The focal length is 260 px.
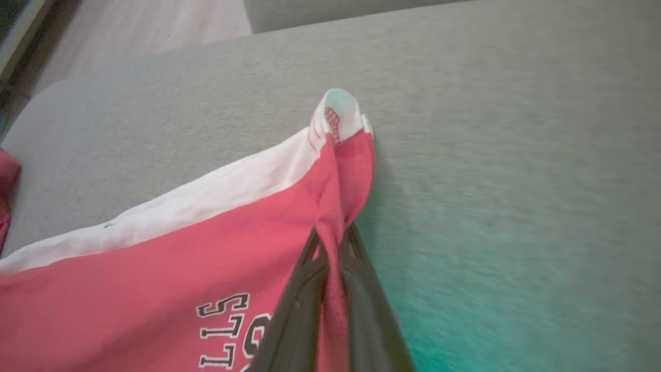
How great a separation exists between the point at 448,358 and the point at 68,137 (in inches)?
15.28

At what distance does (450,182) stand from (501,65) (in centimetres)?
7.0

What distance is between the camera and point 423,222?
112mm

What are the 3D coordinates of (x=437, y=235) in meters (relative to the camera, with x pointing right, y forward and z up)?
(0.045, 0.109, -0.012)

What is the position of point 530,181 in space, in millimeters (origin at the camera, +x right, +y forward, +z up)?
(83, 104, 11)

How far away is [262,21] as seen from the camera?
0.37 meters

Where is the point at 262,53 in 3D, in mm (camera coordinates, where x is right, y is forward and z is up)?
(-53, 194, 118)

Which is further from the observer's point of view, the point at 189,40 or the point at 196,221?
the point at 189,40

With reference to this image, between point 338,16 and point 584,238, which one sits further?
point 338,16

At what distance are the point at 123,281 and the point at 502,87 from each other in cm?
21.5

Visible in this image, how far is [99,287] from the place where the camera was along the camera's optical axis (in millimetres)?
134

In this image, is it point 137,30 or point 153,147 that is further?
point 137,30

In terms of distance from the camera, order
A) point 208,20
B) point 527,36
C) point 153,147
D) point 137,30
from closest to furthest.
point 527,36 → point 153,147 → point 208,20 → point 137,30

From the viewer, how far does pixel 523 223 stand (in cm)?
10.0

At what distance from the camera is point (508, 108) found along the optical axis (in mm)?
117

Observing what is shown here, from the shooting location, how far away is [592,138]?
0.333 feet

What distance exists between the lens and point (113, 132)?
227 mm

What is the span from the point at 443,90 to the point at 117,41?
1.66m

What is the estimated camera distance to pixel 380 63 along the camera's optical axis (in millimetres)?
151

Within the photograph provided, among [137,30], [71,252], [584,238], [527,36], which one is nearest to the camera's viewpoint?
[584,238]

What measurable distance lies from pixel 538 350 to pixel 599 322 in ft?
0.07

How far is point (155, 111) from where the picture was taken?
0.703 ft

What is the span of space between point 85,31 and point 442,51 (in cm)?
208.7
